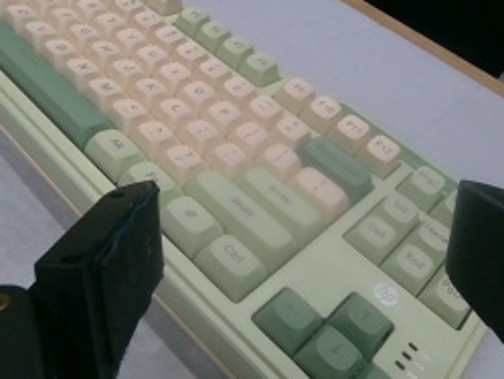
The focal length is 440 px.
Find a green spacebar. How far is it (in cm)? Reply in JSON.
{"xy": [49, 90], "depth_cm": 19.7}
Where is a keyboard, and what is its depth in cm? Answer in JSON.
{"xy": [136, 94], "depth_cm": 21.3}
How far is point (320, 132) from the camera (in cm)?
22.9
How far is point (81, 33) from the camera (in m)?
0.23
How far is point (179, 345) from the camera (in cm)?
16.0
